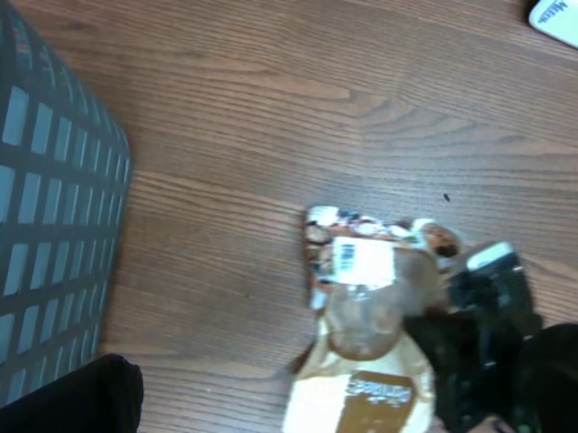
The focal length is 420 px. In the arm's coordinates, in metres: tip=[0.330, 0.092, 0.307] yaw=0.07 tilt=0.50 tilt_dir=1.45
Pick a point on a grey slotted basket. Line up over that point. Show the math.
Grey slotted basket: at (29, 168)
Going straight down, the gripper lands at: (301, 279)
Gap right in the picture ≈ -0.144 m
Gap up in the picture ≈ 0.069 m
Picture right, in the arm's axes = (cos(yaw), sin(yaw)) = (cos(0.07), sin(0.07)) = (0.998, 0.070)
Picture up, in the arm's axes = (-sin(yaw), cos(yaw)) = (-0.070, 0.998)
Move = gap right × picture right + gap up × picture up = -0.144 × (0.998, 0.070) + 0.069 × (-0.070, 0.998) = (-0.149, 0.059) m
Goal = tip + move = (0.330, 0.092) + (-0.149, 0.059) = (0.181, 0.151) m
Distance to move = √((-0.149)² + 0.059²) = 0.160 m
Already lined up (within 0.02 m)? 0.160 ≥ 0.02, so no
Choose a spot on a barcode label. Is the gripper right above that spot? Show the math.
Barcode label: at (364, 257)
Going straight down, the gripper lands at: (301, 279)
Gap right in the picture ≈ 0.059 m
Gap up in the picture ≈ 0.022 m
Picture right, in the arm's axes = (cos(yaw), sin(yaw)) = (cos(0.07), sin(0.07)) = (0.998, 0.070)
Picture up, in the arm's axes = (-sin(yaw), cos(yaw)) = (-0.070, 0.998)
Move = gap right × picture right + gap up × picture up = 0.059 × (0.998, 0.070) + 0.022 × (-0.070, 0.998) = (0.057, 0.026) m
Goal = tip + move = (0.330, 0.092) + (0.057, 0.026) = (0.387, 0.118) m
Distance to move = √(0.057² + 0.026²) = 0.063 m
Lined up (within 0.02 m)? 0.063 ≥ 0.02, so no
